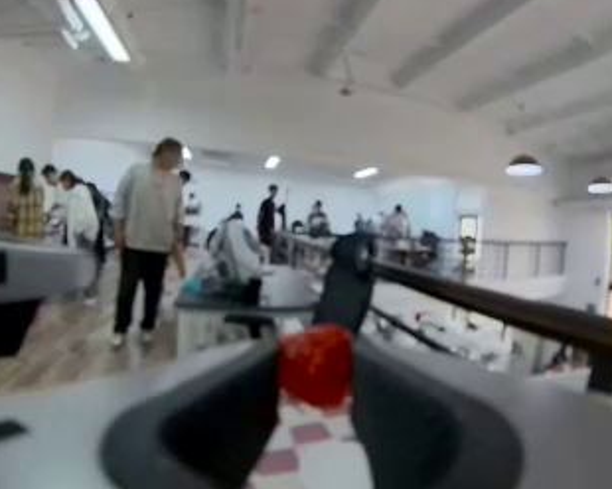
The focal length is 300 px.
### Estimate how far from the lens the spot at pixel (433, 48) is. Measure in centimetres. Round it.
354cm.

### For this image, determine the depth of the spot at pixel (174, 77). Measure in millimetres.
4014mm.

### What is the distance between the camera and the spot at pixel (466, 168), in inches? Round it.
204in.

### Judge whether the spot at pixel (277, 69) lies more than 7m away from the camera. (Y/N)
N.

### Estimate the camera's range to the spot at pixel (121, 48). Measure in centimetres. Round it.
266cm.

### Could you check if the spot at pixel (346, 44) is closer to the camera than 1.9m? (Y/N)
N.

